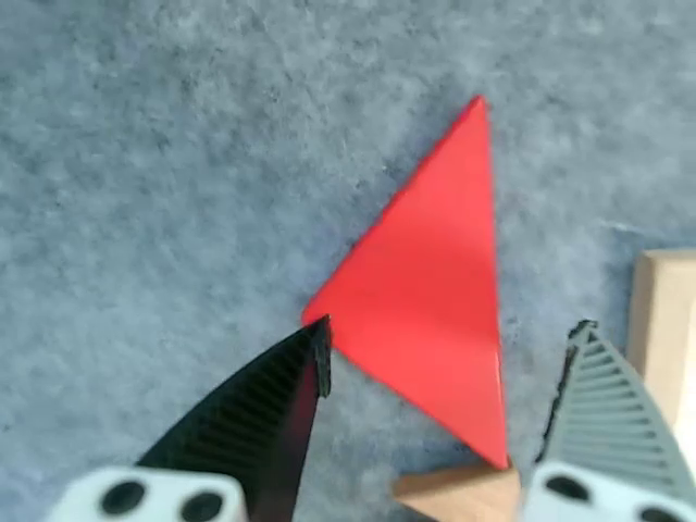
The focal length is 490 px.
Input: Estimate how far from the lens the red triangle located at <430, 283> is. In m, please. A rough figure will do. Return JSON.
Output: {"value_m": 0.12}
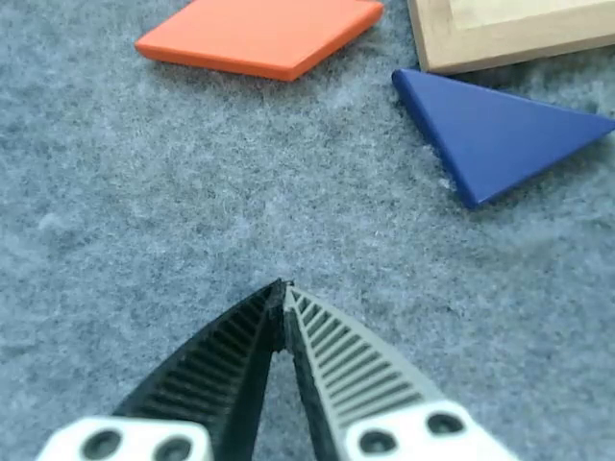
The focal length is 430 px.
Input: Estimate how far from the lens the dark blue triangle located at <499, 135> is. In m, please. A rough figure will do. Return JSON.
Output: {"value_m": 0.12}
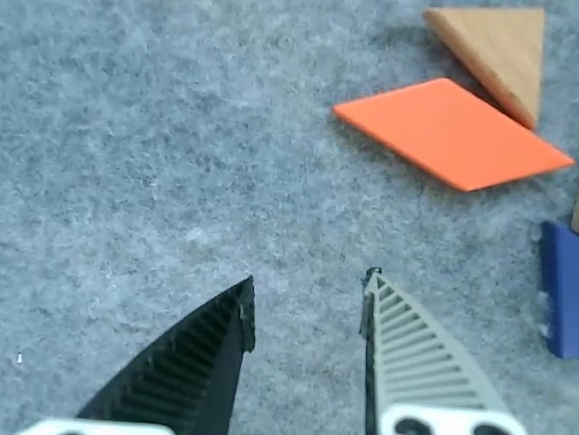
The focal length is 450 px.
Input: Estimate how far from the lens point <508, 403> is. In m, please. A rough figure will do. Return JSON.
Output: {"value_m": 0.16}
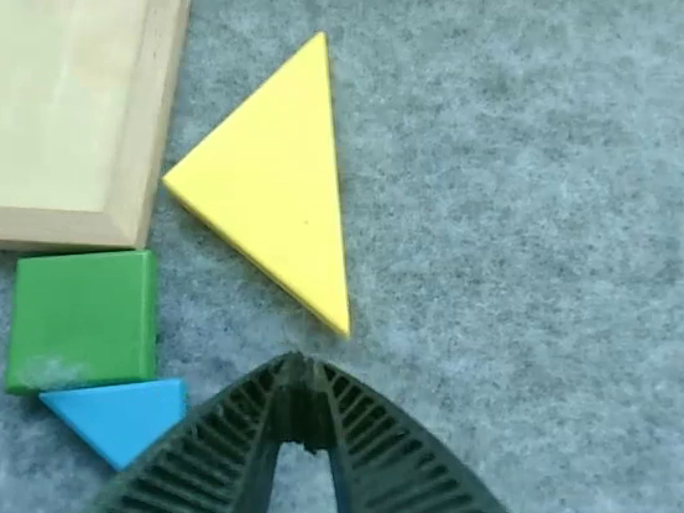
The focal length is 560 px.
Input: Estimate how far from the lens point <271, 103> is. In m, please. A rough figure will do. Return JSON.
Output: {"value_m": 0.16}
